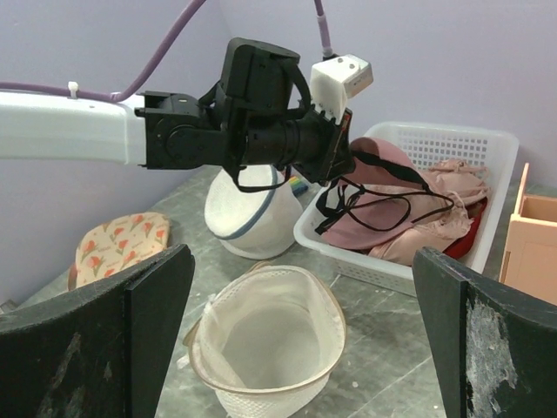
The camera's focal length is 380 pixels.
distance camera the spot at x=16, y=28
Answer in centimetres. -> 66.6 cm
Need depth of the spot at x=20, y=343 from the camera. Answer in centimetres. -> 6.8 cm
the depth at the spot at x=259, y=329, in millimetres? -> 499 mm
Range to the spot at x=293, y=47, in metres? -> 0.849 m
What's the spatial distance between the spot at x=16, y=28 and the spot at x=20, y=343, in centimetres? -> 78.1 cm
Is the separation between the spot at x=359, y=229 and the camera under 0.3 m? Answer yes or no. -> no
